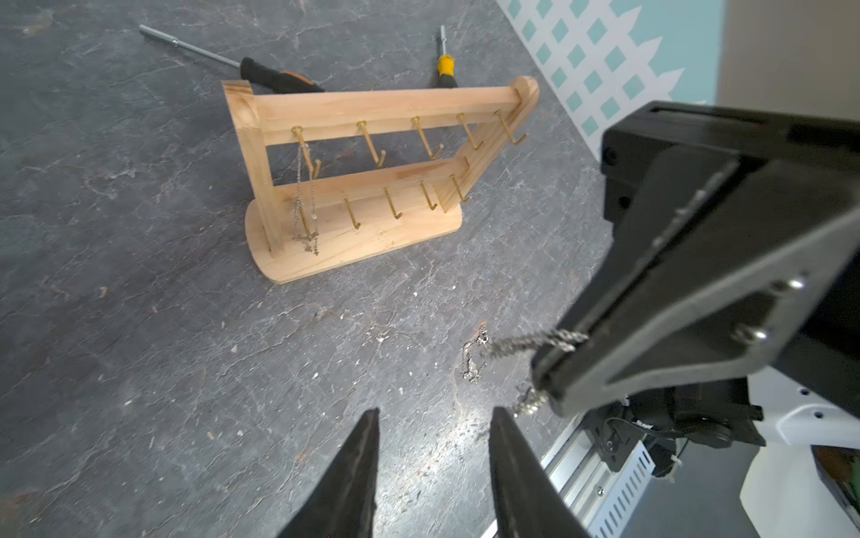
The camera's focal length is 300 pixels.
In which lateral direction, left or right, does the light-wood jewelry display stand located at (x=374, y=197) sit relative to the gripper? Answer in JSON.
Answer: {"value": "left"}
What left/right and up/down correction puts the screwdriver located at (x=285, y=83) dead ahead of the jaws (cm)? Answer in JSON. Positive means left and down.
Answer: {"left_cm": 17.2, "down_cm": -10.3}
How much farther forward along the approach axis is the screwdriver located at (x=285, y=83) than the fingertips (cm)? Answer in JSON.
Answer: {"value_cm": 33.5}
